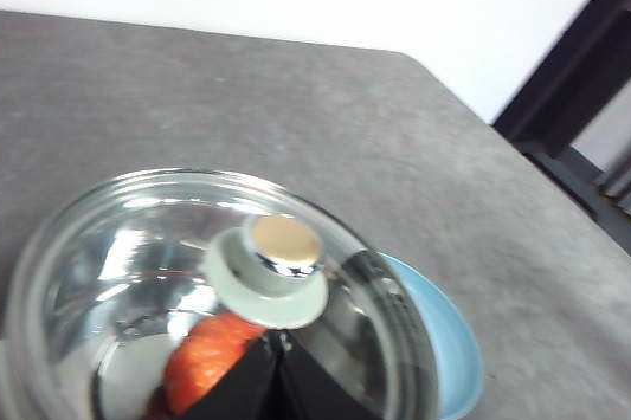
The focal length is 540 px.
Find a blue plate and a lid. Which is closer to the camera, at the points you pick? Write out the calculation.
Blue plate: pixel (452, 341), depth ≈ 56.4 cm
Lid: pixel (158, 250), depth ≈ 38.7 cm
Comparison: 38.7 < 56.4
Closer: lid
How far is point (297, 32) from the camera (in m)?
0.976
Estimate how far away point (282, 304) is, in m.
0.276
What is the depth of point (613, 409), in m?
0.604
